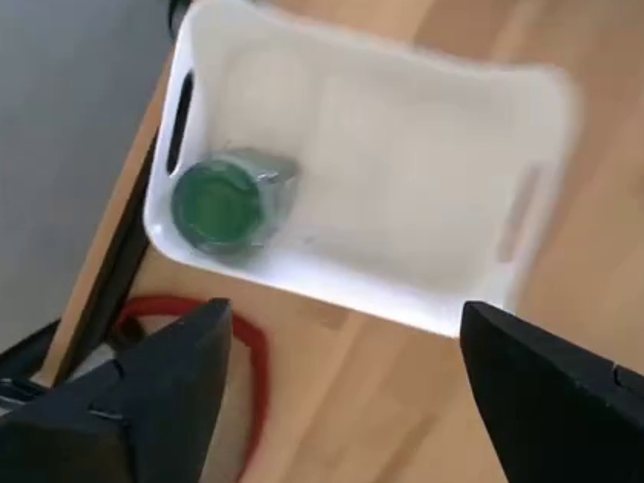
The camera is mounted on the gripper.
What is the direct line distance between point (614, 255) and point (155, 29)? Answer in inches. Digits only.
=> 40.2
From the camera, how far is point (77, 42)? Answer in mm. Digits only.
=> 1064
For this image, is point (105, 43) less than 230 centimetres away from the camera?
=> Yes.
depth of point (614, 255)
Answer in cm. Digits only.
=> 33.2
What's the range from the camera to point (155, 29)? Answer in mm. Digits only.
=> 1051
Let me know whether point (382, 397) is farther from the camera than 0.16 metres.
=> Yes.
